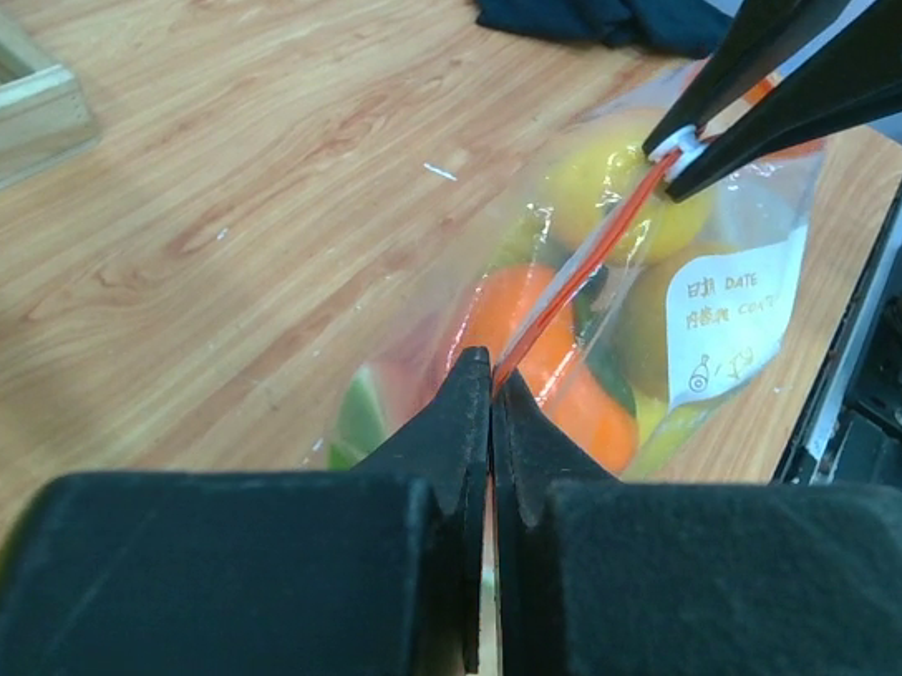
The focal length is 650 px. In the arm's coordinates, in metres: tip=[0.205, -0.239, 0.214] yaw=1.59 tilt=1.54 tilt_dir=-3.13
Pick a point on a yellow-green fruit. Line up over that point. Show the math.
Yellow-green fruit: pixel (599, 156)
Where the gripper would land: (410, 588)
Gap right in the image ≈ 0.034 m
Gap up in the image ≈ 0.082 m
Image right, in the arm's axes = (cos(yaw), sin(yaw)) = (cos(1.59), sin(1.59)) = (-0.019, 1.000)
Image up, in the arm's axes = (-sin(yaw), cos(yaw)) = (-1.000, -0.019)
Move = gap right × image right + gap up × image up = 0.034 × (-0.019, 1.000) + 0.082 × (-1.000, -0.019) = (-0.083, 0.032) m
Goal = tip + move = (0.205, -0.239) + (-0.083, 0.032) = (0.122, -0.207) m
Distance to move = √((-0.083)² + 0.032²) = 0.089 m
Lined up before moving (within 0.02 m)? 0.089 ≥ 0.02, so no
